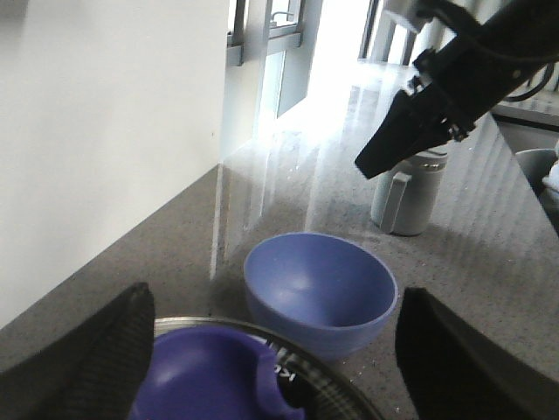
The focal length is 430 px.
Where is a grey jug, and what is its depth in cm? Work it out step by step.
Position in the image: (409, 192)
Endpoints: (380, 180), (435, 197)
Apparent size = √((435 - 380)² + (197 - 180)²) = 58 px
Actual size ≈ 8.1 cm
Distance from the camera = focal length × actual size / apparent size = 430 × 8.1 / 58 = 60.1 cm
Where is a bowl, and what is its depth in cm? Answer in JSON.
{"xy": [319, 284], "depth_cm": 46.8}
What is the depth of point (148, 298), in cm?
11.5
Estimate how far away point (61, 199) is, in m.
0.420
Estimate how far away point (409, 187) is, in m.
0.599
